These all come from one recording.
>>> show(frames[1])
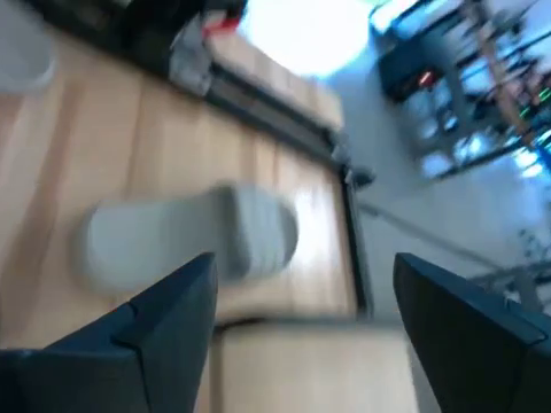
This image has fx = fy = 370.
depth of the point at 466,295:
7.5 cm.
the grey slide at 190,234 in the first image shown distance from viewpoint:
35.9 cm.
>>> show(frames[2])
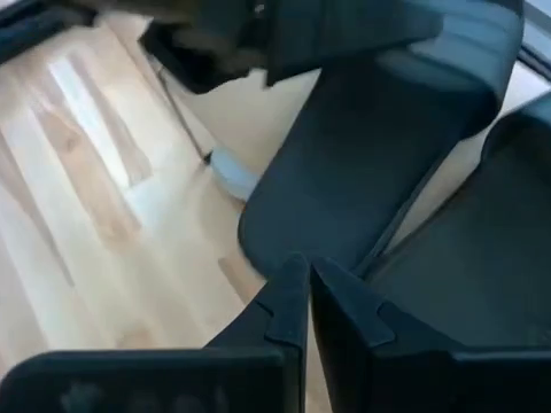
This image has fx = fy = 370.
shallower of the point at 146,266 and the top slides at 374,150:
The top slides at 374,150.
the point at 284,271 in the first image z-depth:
46.6 cm.
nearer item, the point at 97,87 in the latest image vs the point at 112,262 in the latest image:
The point at 112,262 in the latest image.
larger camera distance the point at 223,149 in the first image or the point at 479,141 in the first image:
The point at 479,141 in the first image.
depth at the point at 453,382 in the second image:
3.5 cm.
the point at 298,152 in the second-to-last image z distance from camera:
57.0 cm.
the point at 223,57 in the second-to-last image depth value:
52.0 cm.
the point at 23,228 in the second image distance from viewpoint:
41.3 cm.
